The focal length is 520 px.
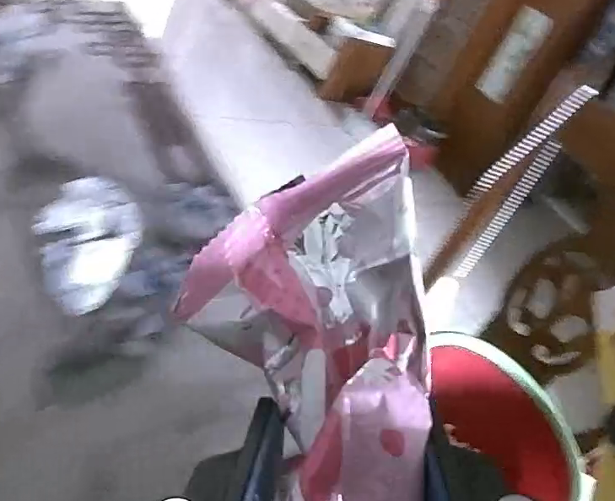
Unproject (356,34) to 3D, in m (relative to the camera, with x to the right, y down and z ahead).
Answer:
(0.234, -1.112, 2.501)

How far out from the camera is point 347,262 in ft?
0.388

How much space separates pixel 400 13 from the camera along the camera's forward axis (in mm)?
2654

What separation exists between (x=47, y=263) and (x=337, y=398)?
0.274 m

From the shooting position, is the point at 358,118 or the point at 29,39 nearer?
the point at 29,39

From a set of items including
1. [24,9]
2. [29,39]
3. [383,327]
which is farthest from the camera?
[24,9]

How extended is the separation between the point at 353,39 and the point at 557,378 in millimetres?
2203

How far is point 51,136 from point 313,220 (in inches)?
14.50

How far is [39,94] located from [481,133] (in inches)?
86.98

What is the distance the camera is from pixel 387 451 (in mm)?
92

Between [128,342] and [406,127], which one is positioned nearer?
[128,342]

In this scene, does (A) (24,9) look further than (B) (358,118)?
No

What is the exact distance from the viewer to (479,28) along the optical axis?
86.15 inches

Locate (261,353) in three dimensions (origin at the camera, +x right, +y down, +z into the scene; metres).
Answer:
(-0.011, 0.023, 0.115)

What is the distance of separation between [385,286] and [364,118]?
238.5 cm

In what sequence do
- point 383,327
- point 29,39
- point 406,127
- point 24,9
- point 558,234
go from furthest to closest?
point 558,234
point 406,127
point 24,9
point 29,39
point 383,327

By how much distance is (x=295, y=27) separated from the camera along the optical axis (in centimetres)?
276.2

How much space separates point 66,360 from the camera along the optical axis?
0.265 metres

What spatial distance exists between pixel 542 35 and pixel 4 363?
2364 mm

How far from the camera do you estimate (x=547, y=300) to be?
0.646 m

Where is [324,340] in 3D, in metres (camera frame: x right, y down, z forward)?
(0.003, 0.019, 0.109)

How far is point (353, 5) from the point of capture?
2877 millimetres

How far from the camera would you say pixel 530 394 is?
523 mm
